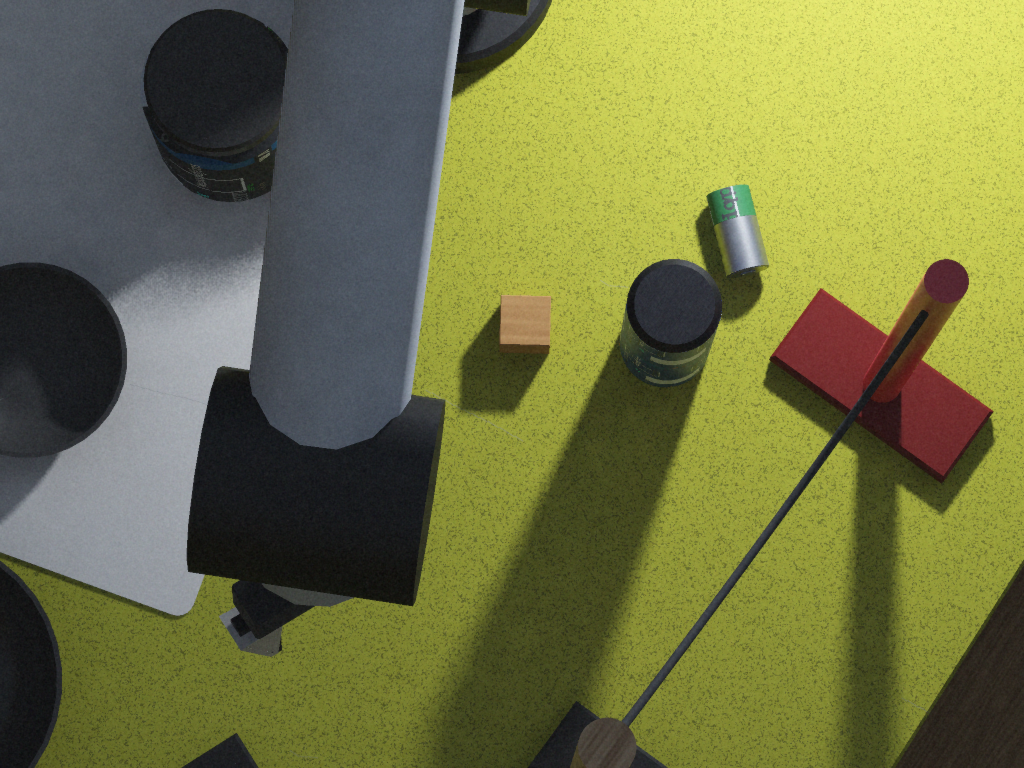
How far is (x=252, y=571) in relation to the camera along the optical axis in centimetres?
184.1

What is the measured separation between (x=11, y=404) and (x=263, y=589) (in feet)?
1.321

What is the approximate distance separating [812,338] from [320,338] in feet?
1.896

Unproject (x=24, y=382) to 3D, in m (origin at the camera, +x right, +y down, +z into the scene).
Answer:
(-0.285, -0.001, 2.318)

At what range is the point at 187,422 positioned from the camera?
91.30 inches

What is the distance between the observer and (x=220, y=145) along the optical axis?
7.256ft

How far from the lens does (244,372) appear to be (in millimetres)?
1849

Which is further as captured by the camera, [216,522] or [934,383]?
[934,383]

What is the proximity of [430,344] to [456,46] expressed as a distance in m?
0.555

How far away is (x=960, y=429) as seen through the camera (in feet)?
7.568

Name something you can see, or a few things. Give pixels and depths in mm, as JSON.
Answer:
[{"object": "cube", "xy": [525, 324], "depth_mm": 2301}, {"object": "can", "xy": [670, 322], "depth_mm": 2195}]

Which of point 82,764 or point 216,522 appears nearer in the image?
point 216,522

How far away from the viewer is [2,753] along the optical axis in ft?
7.469

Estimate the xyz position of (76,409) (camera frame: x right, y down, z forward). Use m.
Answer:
(-0.254, 0.015, 2.313)

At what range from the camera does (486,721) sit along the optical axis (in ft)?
7.528

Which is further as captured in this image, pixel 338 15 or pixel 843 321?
pixel 843 321

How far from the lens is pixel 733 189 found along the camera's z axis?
7.602 feet

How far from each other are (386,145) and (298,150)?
4.1cm
